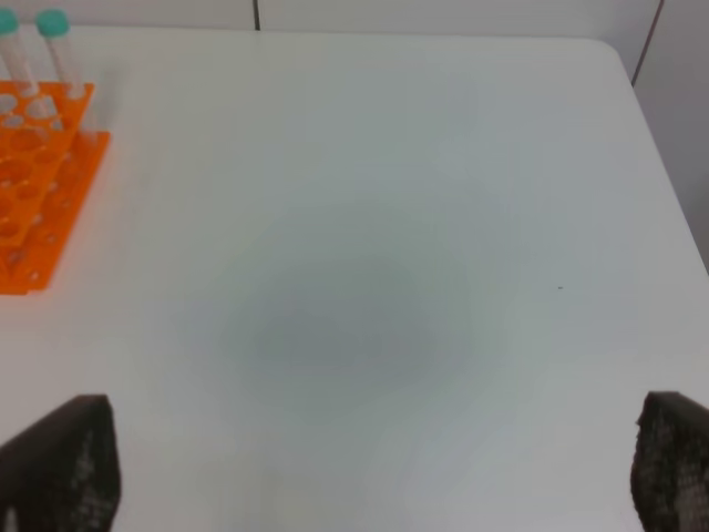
- the surface at column 242, row 30 camera depth: 677 mm
- depth order the surface at column 486, row 272 vs the surface at column 219, row 477 - farther: the surface at column 486, row 272
- distance from the surface at column 253, row 137 to the surface at column 486, row 272: 229 mm
- the surface at column 649, row 57 z distance from camera: 689 mm
- range to the surface at column 367, row 255: 473 mm
